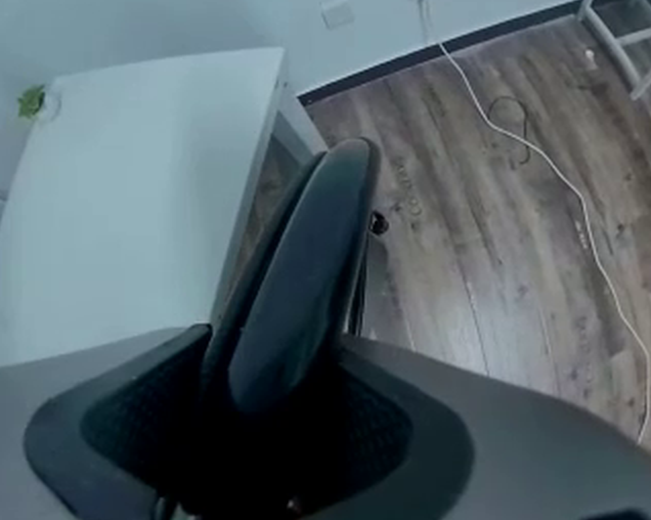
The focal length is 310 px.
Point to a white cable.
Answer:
(541, 152)

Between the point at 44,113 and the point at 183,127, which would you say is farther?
the point at 44,113

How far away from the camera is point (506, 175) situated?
93.7cm

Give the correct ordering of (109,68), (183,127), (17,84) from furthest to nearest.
(17,84)
(109,68)
(183,127)

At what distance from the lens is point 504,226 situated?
94.0 cm

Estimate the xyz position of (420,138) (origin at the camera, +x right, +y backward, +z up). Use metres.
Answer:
(0.335, -0.996, 0.394)

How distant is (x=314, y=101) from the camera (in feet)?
3.497

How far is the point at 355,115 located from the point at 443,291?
2.171 ft

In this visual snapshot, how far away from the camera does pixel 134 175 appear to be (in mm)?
341

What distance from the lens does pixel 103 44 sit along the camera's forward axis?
0.524m

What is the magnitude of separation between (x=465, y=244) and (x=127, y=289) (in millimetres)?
924

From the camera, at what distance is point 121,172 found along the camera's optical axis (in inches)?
13.68

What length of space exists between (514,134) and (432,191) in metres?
0.344

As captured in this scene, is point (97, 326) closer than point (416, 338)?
Yes

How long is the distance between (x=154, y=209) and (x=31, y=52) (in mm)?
712

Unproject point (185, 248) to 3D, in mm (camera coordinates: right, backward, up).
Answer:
(-150, -314, 7)

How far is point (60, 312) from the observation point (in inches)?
14.06

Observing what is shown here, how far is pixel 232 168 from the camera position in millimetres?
308
